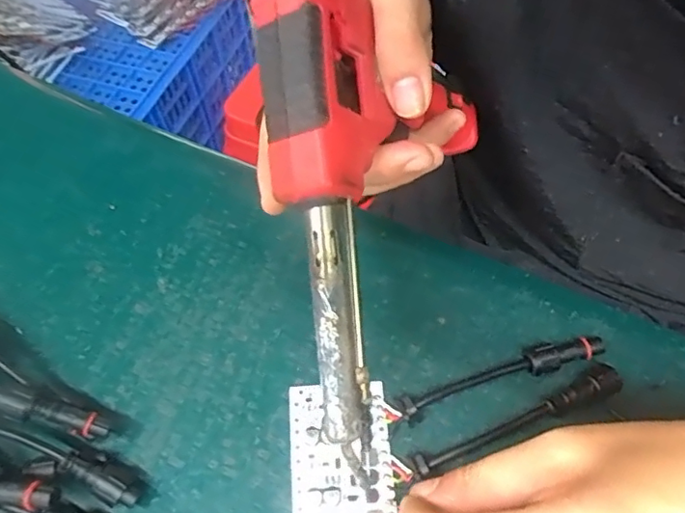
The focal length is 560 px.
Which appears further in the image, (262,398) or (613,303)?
(613,303)

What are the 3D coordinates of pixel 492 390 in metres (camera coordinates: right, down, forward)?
(0.066, 0.059, 0.246)

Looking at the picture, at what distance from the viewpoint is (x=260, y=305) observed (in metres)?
0.27

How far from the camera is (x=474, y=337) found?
0.26 m

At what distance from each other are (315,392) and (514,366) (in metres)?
0.09

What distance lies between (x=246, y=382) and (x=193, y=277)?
0.06m

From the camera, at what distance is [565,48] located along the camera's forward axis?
252 millimetres

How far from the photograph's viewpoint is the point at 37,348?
261 millimetres

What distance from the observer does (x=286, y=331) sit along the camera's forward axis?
0.26 m

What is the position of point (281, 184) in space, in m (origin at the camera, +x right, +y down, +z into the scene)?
(-0.022, -0.026, 0.198)

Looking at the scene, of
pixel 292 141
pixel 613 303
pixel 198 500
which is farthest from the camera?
pixel 613 303

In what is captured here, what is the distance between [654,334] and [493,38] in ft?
0.52

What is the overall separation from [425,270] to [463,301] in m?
0.03

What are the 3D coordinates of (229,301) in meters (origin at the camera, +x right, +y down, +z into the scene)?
(-0.056, 0.022, 0.274)

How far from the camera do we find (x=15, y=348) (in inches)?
10.16

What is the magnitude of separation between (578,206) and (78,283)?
0.27 m

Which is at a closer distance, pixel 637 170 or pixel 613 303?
pixel 637 170

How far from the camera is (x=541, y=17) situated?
0.25 metres

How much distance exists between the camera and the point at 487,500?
0.19m

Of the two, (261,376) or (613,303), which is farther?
(613,303)

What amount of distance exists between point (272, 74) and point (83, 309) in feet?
0.52

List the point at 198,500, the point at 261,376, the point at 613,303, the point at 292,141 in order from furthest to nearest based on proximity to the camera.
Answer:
the point at 613,303 → the point at 261,376 → the point at 198,500 → the point at 292,141

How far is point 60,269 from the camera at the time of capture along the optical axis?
0.28 meters
